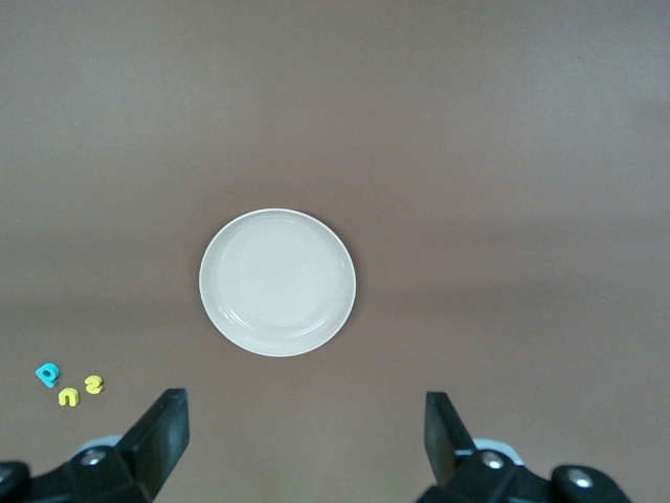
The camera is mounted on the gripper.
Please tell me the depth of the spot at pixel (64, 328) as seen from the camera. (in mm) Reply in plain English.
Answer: The spot at pixel (64, 328) sits 556 millimetres from the camera.
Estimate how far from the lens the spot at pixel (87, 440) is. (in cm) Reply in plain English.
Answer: Along the camera's viewing axis, the spot at pixel (87, 440) is 60.3 centimetres out.
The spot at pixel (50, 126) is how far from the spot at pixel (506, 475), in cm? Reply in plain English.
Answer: Measured point to point, the spot at pixel (506, 475) and the spot at pixel (50, 126) are 59.1 centimetres apart.
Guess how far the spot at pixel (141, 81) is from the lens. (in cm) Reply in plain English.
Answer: Relative to the camera, the spot at pixel (141, 81) sits at a depth of 47.7 centimetres.
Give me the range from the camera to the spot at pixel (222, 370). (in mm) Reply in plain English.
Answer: The camera sees the spot at pixel (222, 370) at a depth of 574 millimetres.
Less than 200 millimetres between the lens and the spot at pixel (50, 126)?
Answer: no
